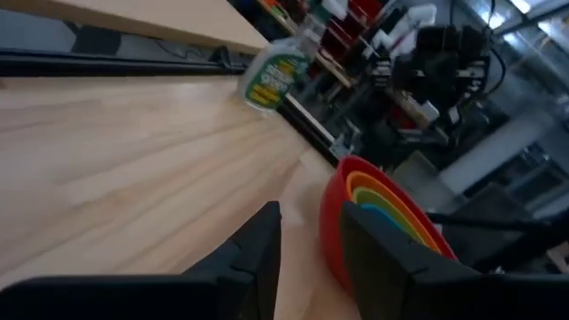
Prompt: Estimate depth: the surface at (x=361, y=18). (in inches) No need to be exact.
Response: 139in

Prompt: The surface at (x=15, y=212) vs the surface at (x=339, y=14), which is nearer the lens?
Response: the surface at (x=15, y=212)

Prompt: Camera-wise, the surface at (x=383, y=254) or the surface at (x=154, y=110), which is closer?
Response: the surface at (x=383, y=254)

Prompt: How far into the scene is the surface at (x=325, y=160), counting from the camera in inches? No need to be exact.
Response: 27in

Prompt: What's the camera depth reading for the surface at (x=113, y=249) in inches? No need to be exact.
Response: 10in

